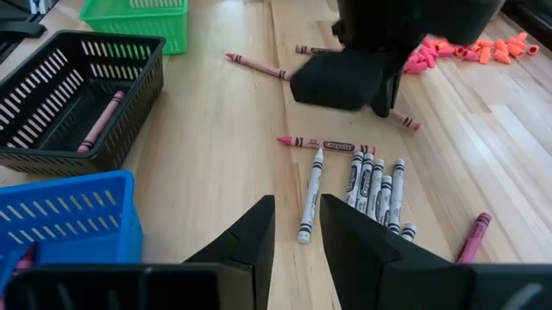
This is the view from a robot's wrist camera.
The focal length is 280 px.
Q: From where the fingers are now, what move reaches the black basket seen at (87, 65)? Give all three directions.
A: 21.2 centimeters to the left / 4.3 centimeters up / 21.9 centimeters forward
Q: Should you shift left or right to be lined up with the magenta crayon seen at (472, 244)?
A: right
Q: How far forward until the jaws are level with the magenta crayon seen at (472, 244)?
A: 7.5 centimeters
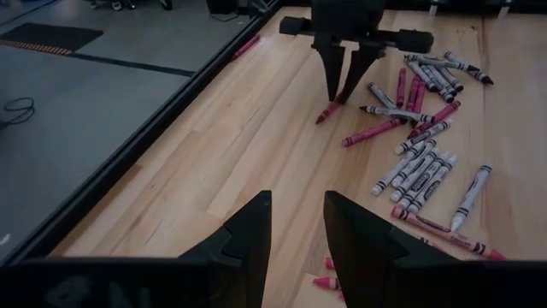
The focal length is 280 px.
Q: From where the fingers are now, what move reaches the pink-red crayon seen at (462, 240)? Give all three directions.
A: 15.0 centimeters to the right / 9.3 centimeters down / 10.0 centimeters forward
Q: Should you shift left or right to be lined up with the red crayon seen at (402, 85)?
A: right
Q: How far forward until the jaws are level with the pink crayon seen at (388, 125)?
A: 22.8 centimeters
